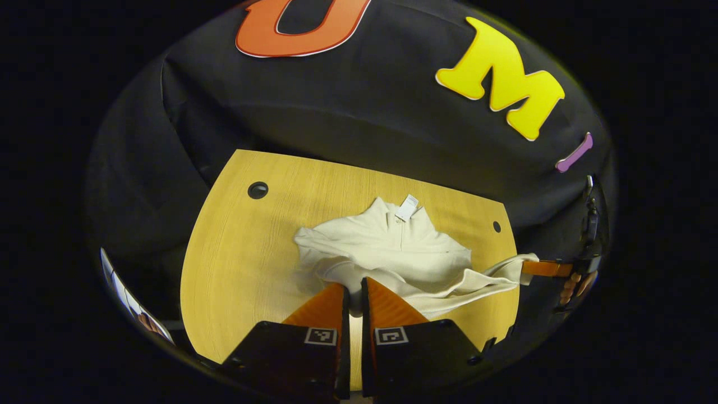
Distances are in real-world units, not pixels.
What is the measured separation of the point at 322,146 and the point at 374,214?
0.801 feet

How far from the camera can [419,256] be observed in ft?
1.128

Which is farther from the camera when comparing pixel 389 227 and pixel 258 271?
pixel 389 227

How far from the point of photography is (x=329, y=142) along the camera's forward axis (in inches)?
16.72

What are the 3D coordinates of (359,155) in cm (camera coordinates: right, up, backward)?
(0.4, 14.9, -45.7)

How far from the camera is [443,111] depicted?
310mm

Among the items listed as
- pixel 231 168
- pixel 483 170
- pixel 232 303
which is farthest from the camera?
pixel 483 170

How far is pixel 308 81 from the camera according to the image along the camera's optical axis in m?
0.272

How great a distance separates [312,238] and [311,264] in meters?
0.053

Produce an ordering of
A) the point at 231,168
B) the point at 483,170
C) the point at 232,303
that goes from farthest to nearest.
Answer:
the point at 483,170 > the point at 231,168 > the point at 232,303

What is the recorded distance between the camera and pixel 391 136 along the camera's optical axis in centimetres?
39.5

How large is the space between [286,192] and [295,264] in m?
0.171

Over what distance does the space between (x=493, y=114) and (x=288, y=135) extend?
1.696 ft

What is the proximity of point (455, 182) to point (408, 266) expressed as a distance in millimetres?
373

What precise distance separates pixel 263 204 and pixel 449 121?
0.455 meters

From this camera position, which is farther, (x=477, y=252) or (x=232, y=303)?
(x=477, y=252)

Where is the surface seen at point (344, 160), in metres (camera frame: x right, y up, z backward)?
(-0.038, 0.140, -0.475)

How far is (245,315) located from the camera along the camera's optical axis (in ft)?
0.670

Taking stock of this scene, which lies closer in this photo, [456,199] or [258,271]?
[258,271]

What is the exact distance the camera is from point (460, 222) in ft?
1.430

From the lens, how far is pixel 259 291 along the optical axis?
239 mm

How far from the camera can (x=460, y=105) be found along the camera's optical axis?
0.282 meters

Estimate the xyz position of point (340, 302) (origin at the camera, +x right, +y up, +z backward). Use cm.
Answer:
(-1.1, -6.9, -9.7)
